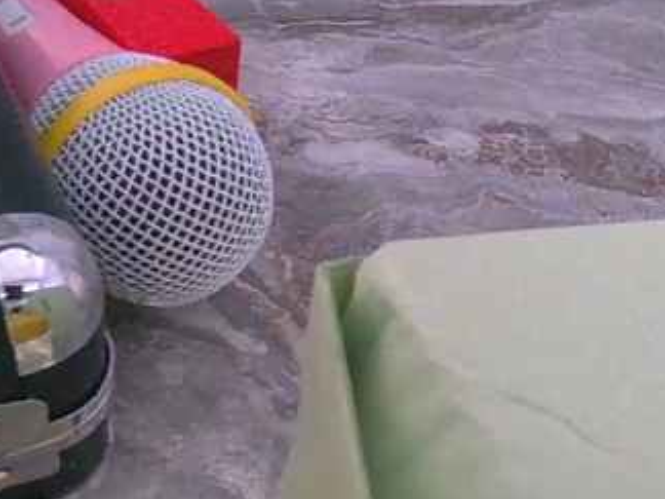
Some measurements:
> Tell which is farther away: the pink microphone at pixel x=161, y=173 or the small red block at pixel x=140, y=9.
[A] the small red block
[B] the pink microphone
A
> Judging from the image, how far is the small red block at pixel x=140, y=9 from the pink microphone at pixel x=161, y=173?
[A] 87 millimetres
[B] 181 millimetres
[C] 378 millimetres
A
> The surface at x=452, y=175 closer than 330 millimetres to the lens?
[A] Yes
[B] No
A
